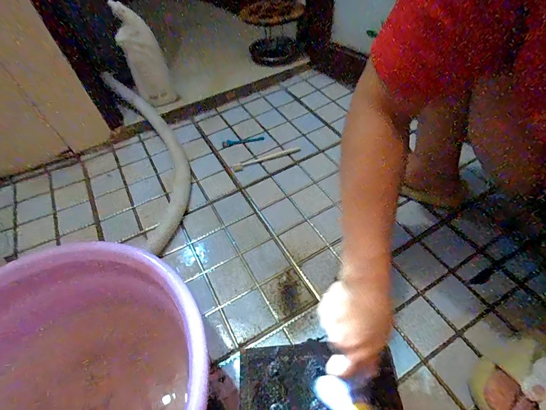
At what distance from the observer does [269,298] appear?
475mm

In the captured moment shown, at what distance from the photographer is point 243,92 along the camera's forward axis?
0.829 metres

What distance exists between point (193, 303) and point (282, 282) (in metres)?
0.185

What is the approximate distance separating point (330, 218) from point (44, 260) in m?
0.467

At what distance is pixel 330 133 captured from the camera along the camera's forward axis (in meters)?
0.723

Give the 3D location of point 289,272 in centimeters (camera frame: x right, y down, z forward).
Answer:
(3.0, 12.0, 50.2)

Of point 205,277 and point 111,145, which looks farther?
point 111,145

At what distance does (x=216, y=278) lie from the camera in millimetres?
503

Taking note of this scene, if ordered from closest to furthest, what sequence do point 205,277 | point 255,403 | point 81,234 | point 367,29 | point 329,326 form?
1. point 329,326
2. point 255,403
3. point 205,277
4. point 81,234
5. point 367,29

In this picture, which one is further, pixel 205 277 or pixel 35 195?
pixel 35 195

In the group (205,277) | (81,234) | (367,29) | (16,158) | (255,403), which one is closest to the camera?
(255,403)

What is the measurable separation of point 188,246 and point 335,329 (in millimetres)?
330

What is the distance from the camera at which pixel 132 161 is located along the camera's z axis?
0.686 m

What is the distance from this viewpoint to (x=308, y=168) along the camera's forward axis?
0.659m

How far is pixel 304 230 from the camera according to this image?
55.6 centimetres

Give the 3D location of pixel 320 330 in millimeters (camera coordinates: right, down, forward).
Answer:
(73, 195, 437)

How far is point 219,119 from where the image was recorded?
0.785 metres

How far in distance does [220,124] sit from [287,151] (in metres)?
0.215

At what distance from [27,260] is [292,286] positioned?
1.262 feet

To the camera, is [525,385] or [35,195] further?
[35,195]

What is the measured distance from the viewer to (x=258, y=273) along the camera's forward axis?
503 mm

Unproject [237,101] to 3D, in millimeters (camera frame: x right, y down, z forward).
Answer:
(-105, -305, 827)

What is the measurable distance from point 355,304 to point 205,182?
43.9 cm
